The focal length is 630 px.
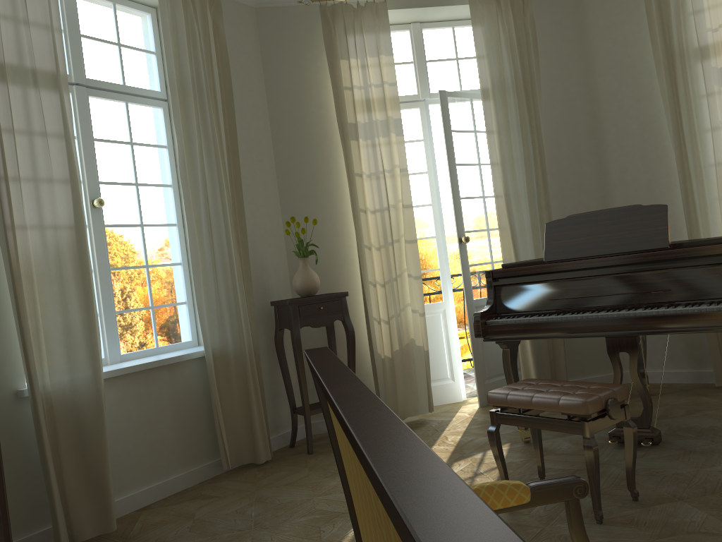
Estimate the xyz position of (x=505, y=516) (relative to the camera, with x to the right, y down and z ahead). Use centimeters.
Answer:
(69, 117, 299)

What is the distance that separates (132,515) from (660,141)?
4811mm

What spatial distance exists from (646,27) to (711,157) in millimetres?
1245

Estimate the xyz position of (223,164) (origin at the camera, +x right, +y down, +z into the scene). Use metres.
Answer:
(-0.96, -0.75, 4.39)

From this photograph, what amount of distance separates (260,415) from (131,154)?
6.69ft

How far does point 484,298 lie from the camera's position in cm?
538

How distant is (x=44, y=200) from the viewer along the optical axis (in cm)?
336

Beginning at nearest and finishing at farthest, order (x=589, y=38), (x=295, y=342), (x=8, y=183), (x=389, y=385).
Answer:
(x=8, y=183) → (x=295, y=342) → (x=389, y=385) → (x=589, y=38)

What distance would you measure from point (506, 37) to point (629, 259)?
8.33 feet

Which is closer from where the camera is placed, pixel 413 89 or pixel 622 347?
pixel 622 347

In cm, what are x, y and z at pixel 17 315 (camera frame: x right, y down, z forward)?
(-172, 22, 314)

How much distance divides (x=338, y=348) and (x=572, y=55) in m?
3.25

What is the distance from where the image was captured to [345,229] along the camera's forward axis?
5.14 meters

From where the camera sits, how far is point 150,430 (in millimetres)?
3920

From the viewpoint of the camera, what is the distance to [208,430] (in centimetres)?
427

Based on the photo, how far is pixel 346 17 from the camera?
4999mm

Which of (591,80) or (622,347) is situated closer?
(622,347)

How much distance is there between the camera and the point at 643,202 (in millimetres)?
5282

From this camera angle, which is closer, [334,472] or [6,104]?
[6,104]

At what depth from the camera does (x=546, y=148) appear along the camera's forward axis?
17.7 ft

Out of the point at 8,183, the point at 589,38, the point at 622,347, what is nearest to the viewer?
the point at 8,183

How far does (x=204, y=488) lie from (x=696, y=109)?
4568mm

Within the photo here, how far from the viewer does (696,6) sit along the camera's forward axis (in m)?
4.79
